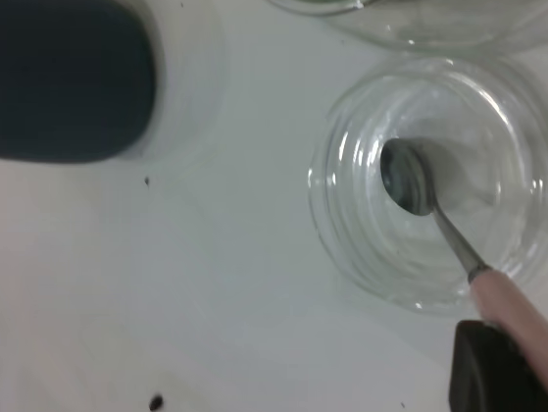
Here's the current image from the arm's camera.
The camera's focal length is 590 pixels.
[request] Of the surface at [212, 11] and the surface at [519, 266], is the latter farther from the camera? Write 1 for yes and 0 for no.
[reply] 0
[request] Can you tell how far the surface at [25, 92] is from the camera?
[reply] Its depth is about 27.1 cm.
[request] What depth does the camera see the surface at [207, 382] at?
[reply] I'd say 31.5 cm.
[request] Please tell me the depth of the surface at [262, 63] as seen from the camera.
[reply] Close to 26.6 cm.
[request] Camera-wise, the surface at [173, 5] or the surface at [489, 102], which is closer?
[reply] Closer: the surface at [489, 102]
